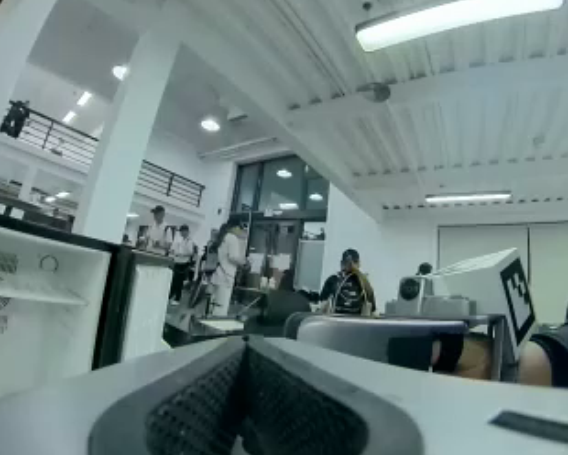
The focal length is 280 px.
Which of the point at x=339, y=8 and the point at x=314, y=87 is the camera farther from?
Looks like the point at x=314, y=87.
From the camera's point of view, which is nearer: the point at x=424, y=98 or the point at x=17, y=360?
That's the point at x=17, y=360.
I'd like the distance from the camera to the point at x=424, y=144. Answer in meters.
Somewhere near 3.18 meters.
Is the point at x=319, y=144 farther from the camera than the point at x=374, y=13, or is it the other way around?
The more distant is the point at x=319, y=144.
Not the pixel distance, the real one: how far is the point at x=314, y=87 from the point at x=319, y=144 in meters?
0.90 meters
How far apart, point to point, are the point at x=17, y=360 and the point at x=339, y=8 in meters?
Roughly 2.19 meters.
